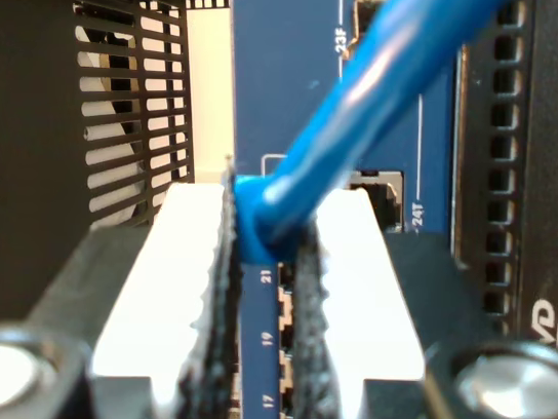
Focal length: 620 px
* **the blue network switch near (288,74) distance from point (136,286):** 2 in
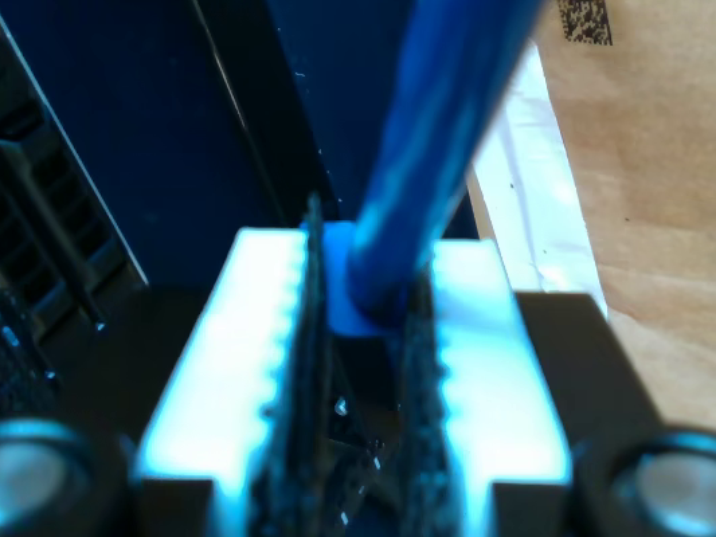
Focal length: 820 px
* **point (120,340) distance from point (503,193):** 12 in
